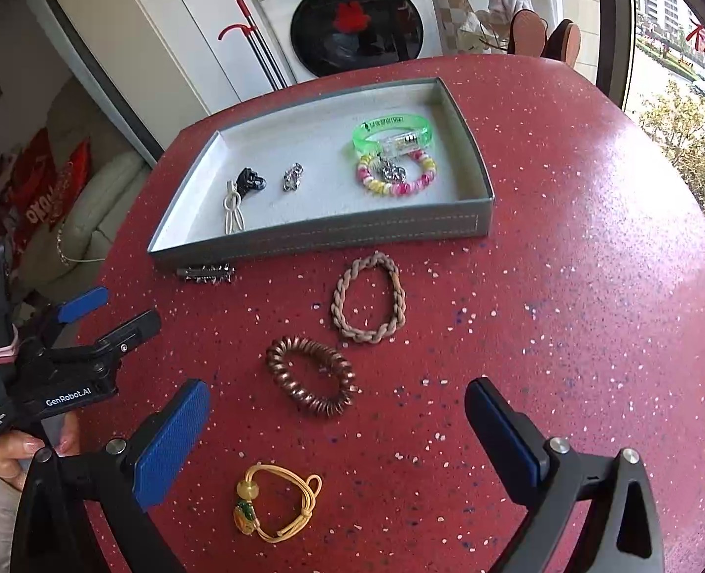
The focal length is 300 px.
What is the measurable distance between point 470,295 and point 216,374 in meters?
0.181

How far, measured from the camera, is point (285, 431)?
164 mm

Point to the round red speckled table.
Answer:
(567, 279)

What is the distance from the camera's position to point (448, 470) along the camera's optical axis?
133mm

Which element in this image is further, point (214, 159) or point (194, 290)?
point (214, 159)

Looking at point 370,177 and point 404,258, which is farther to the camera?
point 370,177

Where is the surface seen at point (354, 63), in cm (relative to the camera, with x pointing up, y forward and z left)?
(86.7, 95.2, -1.9)

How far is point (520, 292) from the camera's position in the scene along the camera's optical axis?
17.1 cm

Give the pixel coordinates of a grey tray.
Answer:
[324,237]

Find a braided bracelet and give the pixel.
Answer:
(370,304)

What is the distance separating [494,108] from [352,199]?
0.213 meters

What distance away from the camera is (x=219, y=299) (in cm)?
23.0

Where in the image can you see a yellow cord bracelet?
(274, 501)

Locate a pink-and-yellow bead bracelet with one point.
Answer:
(396, 175)

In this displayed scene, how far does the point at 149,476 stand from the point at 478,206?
20.0cm

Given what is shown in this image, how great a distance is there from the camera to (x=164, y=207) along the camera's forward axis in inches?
13.64

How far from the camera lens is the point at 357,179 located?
25.2 cm

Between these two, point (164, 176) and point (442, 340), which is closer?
point (442, 340)

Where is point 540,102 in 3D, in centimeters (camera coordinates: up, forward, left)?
(22.6, 26.8, -23.4)

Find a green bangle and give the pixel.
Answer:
[391,133]

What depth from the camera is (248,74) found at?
97.0cm

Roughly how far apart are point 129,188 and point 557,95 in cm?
129.7

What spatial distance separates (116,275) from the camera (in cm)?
30.6
